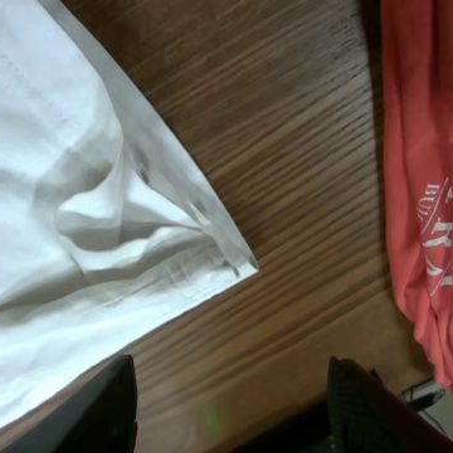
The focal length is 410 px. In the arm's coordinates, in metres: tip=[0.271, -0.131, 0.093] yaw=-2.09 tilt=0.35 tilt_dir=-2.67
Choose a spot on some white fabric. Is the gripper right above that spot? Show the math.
White fabric: pixel (42, 237)
Where the gripper would land: (175, 178)
Error right in the picture ≈ -0.059 m
Error up in the picture ≈ -0.023 m
Picture right, in the arm's axes = (cos(yaw), sin(yaw)) = (cos(-2.09), sin(-2.09)) = (-0.496, -0.868)
Picture up, in the arm's axes = (-sin(yaw), cos(yaw)) = (0.868, -0.496)
Move = error right × picture right + error up × picture up = -0.059 × (-0.496, -0.868) + (-0.023) × (0.868, -0.496) = (0.009, 0.063) m
Goal = tip + move = (0.271, -0.131) + (0.009, 0.063) = (0.280, -0.068) m
Distance to move = √(0.009² + 0.063²) = 0.064 m
Lined up (within 0.02 m)? 0.064 ≥ 0.02, so no
